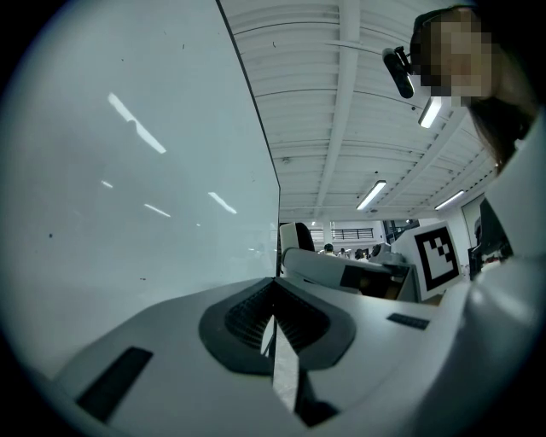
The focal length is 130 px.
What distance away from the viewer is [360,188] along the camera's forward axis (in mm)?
2452

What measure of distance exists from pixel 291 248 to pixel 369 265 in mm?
77

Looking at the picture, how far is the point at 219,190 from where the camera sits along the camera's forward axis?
206mm

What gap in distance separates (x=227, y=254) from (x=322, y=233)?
3368 mm

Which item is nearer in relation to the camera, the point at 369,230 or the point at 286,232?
the point at 286,232

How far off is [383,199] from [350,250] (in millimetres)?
1609

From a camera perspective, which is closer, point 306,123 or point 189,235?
point 189,235

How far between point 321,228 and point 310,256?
3.429 metres

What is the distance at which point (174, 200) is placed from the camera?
0.398 ft

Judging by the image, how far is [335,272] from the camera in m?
0.102

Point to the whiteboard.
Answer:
(127, 212)

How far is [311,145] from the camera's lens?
1644mm

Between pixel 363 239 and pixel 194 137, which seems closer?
pixel 194 137

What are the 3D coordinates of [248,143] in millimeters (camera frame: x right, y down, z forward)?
(-67, -200, 319)

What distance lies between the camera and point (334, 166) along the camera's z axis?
194.2 centimetres

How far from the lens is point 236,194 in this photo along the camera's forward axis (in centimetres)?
26.6

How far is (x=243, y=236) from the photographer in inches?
11.65

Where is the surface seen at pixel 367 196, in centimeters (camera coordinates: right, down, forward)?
(184.9, -40.8, 219.6)
